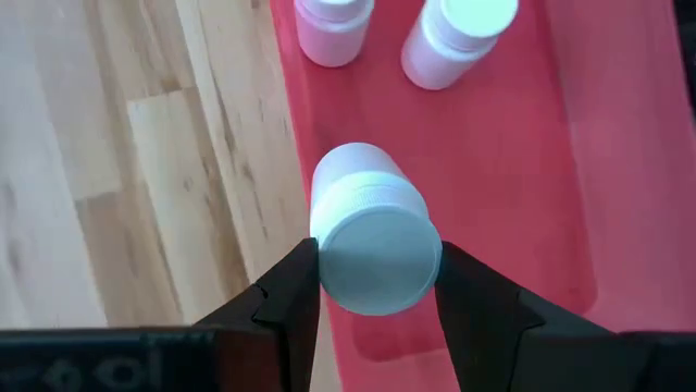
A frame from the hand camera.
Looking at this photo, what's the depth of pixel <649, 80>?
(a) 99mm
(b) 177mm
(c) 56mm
(b) 177mm
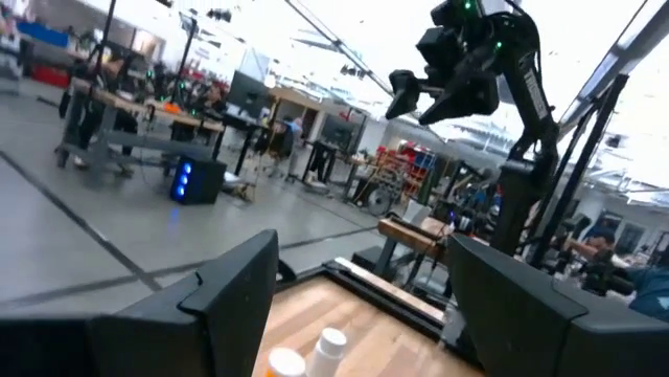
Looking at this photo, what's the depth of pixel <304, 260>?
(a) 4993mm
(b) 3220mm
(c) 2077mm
(b) 3220mm
